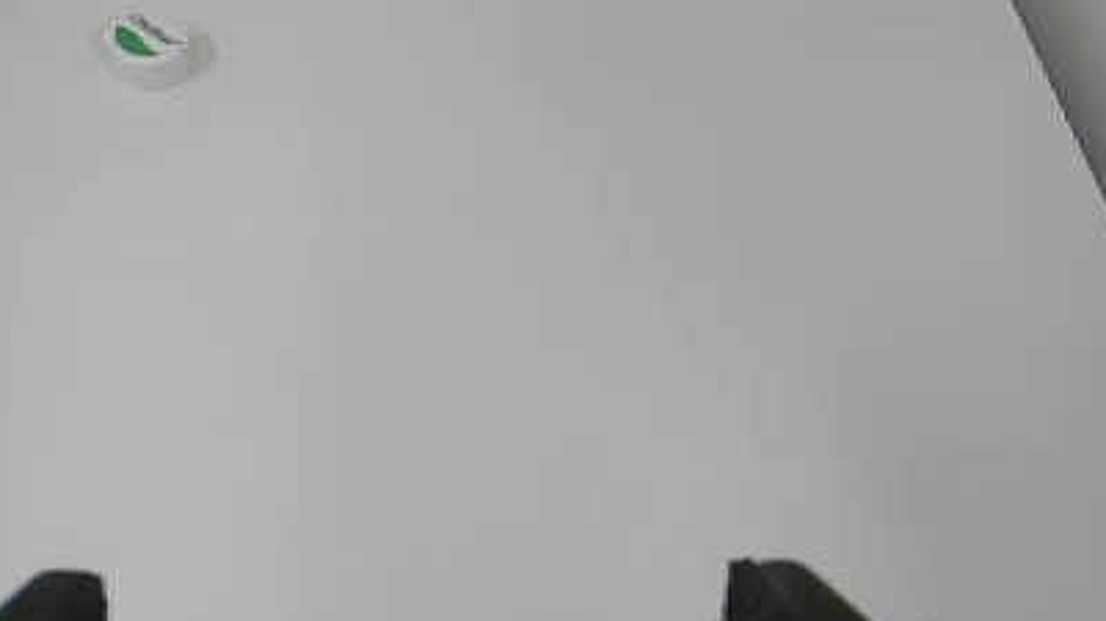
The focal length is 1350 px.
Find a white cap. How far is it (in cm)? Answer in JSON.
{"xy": [144, 48], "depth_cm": 49.4}
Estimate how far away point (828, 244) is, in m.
0.482
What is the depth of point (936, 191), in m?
0.502
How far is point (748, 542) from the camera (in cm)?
40.8
